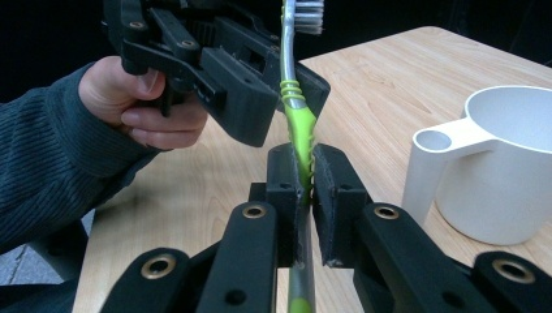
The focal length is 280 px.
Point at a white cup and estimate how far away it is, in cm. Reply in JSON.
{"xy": [479, 163], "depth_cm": 17.9}
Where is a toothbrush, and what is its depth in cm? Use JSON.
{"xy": [301, 283], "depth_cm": 8.0}
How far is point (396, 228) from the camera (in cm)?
6.4
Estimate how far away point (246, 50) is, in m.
0.16
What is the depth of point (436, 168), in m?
0.17
